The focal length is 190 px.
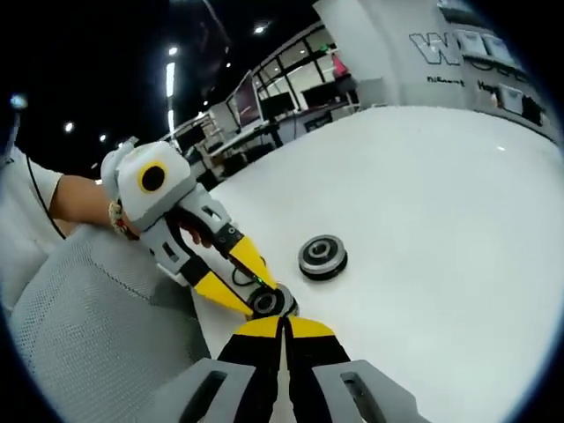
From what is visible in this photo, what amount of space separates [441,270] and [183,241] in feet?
0.762

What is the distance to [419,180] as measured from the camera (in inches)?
8.09

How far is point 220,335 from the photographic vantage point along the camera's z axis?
146 millimetres

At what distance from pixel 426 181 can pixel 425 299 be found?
0.567ft

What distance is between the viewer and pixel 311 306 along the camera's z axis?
14.0 centimetres

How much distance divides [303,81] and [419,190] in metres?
4.115

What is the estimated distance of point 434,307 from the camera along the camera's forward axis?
0.091 metres

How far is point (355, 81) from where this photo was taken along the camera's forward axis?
174.4 cm

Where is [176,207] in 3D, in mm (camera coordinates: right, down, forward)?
(-107, -15, 163)

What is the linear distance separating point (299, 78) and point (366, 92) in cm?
211.1

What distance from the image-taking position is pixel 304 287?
0.520 feet

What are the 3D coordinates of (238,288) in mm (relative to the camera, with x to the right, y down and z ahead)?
(-50, 71, 189)

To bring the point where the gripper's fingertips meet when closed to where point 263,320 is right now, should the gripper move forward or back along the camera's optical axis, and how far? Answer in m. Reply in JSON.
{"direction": "back", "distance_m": 0.032}

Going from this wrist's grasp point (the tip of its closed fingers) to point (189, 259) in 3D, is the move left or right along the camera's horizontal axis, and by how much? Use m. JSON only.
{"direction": "left", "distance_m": 0.083}

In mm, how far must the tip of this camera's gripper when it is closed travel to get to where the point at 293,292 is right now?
34

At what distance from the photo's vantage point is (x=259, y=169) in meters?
0.542

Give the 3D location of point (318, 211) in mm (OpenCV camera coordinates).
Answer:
(44, -14, 241)

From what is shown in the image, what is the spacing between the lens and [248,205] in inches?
13.75

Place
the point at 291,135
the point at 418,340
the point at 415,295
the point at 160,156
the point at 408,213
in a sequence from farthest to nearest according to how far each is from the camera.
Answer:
the point at 291,135 → the point at 408,213 → the point at 160,156 → the point at 415,295 → the point at 418,340

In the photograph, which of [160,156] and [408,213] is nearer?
[160,156]

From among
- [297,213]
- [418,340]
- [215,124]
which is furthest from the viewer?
[215,124]

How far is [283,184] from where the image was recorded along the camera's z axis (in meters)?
0.363

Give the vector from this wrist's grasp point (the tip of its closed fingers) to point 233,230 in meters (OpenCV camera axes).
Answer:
(-0.048, -0.055, 0.030)

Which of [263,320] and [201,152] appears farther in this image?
[201,152]

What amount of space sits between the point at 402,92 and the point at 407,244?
4.062 ft

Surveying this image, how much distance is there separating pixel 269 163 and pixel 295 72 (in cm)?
392.7

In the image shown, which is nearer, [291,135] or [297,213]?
[297,213]
